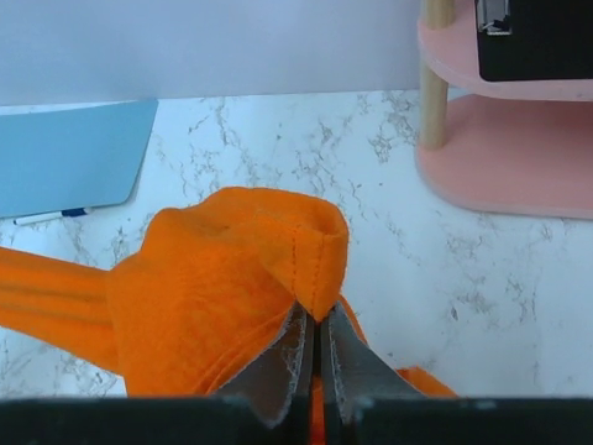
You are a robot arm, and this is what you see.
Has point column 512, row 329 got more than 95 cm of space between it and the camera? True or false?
False.
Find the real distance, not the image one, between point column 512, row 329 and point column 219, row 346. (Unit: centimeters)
40.9 cm.
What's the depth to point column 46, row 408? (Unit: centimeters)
3.5 cm.
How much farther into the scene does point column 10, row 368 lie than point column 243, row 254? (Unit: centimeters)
41.5 cm.
